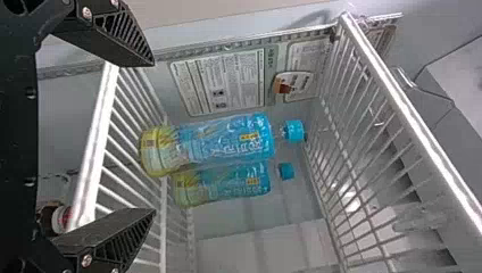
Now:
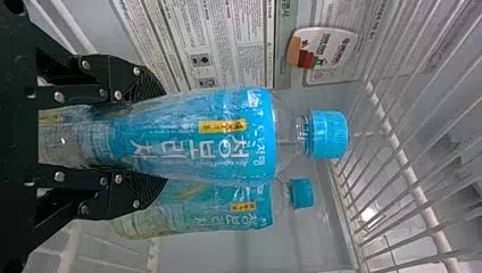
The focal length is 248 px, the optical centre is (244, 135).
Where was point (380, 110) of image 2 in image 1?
[329, 117]
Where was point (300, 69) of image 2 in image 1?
[281, 94]
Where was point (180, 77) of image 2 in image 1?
[204, 104]
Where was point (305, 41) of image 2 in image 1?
[283, 79]
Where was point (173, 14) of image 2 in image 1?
[205, 70]
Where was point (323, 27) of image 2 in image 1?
[293, 71]
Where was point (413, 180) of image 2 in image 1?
[345, 157]
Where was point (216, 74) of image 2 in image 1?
[227, 100]
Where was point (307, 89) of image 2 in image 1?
[286, 104]
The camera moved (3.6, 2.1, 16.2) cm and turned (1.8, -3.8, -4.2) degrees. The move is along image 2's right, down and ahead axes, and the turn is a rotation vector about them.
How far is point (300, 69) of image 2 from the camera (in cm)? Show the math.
Match in image 1: (281, 94)
Lens distortion: small
With the camera's turn undone = (281, 94) rotated by (-1.8, 3.8, 4.2) degrees = (300, 105)
Shift in y = 105 − 69 = 36 px
Pixels from centre = 105 − 135 = -30 px
Depth = (focal length × move down − pixels from centre × move ahead) / shift = (248 × 2.1 − (-30) × 16.2) / 36 = (520.8 − (-486)) / 36 = 1006.8 / 36 = 28.0 cm
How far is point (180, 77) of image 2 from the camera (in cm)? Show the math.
Match in image 1: (204, 104)
Lens distortion: small
With the camera's turn undone = (204, 104) rotated by (-1.8, 3.8, 4.2) degrees = (223, 110)
Shift in x = 223 − 180 = 43 px
Pixels from centre = 223 − 244 = -21 px
Depth = (focal length × move right − pixels from centre × move ahead) / shift = (248 × 3.6 − (-21) × 16.2) / 43 = (892.8 − (-340.2)) / 43 = 1233 / 43 = 28.7 cm
